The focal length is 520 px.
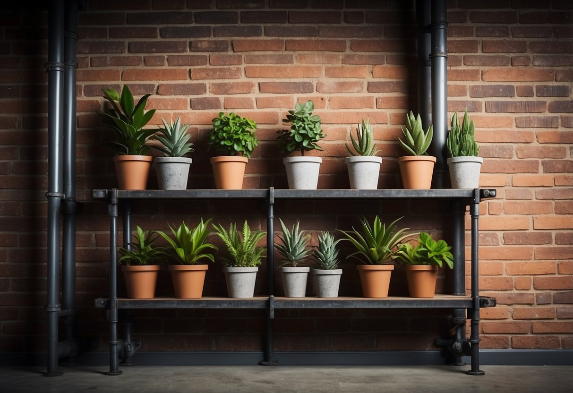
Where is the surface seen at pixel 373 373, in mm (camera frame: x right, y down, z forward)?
(459, 935, 2742)

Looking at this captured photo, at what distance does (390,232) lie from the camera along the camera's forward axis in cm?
279

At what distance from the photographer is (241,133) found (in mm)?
2801

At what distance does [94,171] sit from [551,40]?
9.24 ft

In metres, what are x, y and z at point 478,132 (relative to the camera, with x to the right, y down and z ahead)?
(1.13, -0.37, 3.04)

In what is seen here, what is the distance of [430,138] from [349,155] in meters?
0.48

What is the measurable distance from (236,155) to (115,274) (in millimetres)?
900

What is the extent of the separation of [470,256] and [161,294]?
180 cm

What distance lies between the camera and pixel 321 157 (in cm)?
306

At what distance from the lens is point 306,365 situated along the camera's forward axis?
116 inches

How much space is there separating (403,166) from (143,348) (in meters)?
1.80

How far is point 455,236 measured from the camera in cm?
295

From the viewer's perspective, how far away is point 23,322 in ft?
9.83

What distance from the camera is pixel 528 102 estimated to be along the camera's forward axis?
306cm

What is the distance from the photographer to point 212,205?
304 cm

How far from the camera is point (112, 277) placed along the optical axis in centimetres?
269

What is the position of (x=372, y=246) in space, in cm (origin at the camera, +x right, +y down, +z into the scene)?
(47, 27, 281)

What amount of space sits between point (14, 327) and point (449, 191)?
2561mm
